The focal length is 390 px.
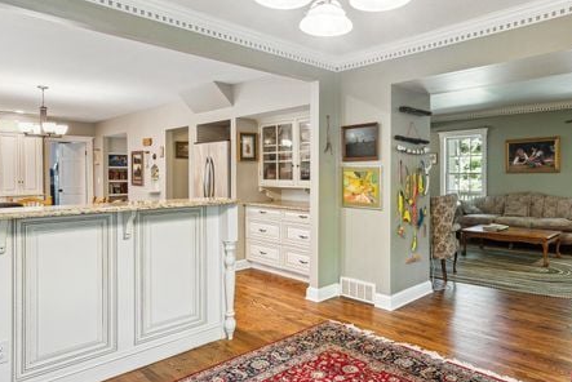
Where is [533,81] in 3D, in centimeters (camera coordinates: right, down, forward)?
(348, -153, 519)

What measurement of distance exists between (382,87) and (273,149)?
2.23 m

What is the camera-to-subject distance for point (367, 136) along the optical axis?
13.2ft

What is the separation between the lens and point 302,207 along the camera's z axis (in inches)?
201

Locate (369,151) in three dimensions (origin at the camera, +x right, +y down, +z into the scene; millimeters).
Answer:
(875, -409, 3997)

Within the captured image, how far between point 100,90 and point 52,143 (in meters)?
3.94

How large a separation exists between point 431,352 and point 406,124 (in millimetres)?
2235

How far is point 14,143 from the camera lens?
7877mm

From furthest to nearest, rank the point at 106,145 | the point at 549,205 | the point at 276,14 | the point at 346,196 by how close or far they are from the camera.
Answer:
the point at 106,145 > the point at 549,205 > the point at 346,196 > the point at 276,14

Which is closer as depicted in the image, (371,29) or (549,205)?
(371,29)

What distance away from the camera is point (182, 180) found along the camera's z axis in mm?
7248

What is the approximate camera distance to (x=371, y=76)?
399 centimetres

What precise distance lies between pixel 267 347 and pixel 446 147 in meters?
6.92

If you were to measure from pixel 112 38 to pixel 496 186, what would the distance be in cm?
713

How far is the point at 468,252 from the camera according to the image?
644 cm

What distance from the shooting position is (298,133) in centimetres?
534

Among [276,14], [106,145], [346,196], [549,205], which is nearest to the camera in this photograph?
[276,14]

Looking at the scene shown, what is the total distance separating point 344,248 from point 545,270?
9.96 feet

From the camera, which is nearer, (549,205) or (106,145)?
(549,205)

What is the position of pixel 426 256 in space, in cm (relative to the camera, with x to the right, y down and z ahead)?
(161, 74, 437)

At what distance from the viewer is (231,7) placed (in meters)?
2.98

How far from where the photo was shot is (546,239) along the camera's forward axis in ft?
17.4
